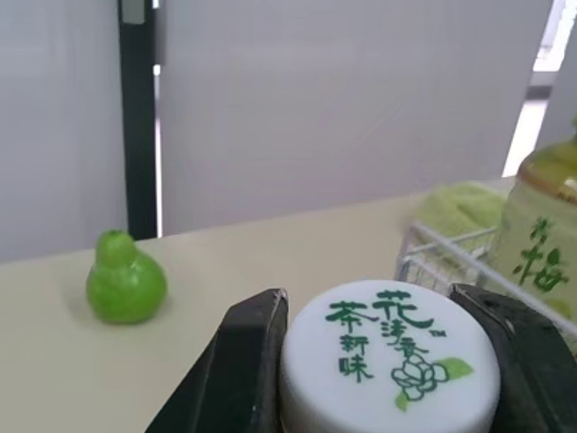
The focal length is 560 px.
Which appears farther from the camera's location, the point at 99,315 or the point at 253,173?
the point at 253,173

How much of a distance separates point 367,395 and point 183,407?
23mm

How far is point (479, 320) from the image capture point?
0.277 feet

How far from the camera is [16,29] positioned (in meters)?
0.64

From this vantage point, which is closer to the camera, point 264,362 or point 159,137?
point 264,362

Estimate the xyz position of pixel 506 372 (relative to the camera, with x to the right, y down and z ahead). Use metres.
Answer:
(0.029, 0.021, 0.071)

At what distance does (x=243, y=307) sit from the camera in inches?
3.46

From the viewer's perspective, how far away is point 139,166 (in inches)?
30.98

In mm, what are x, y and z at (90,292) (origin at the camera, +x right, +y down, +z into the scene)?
(-185, 72, 533)

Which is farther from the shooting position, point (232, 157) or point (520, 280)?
point (232, 157)

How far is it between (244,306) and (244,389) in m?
0.02

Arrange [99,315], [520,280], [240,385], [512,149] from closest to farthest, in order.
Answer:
[240,385], [520,280], [99,315], [512,149]

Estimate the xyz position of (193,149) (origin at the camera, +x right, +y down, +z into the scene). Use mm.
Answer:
(-135, -95, 820)

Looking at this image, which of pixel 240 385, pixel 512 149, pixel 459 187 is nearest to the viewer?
pixel 240 385

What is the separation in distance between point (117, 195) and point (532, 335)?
2.522 ft

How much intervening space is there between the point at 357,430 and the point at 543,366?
2.5 cm

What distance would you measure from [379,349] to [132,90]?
71.2cm

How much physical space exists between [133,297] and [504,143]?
0.80 meters

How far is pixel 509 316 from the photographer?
3.14 inches

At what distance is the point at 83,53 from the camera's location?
689mm

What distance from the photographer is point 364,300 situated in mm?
85

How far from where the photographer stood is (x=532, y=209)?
0.26 m

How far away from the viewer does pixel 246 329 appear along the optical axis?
0.08 metres
